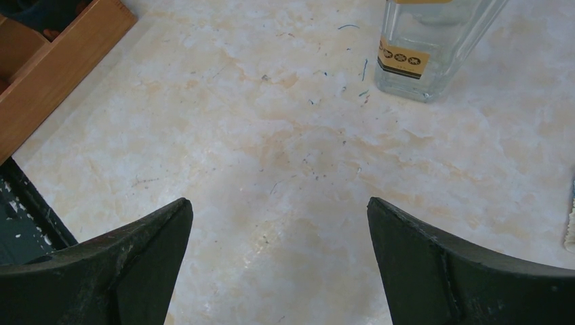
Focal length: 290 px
**Question:** If the gripper's shell got scuffed by the labelled bottle at (434, 30), which side, right or left in the camera's view, would the scuff least likely be on?
**Answer:** left

**Question:** If the gripper must move toward the labelled bottle at (434, 30), should it shift right or left in this view?
**Answer:** right

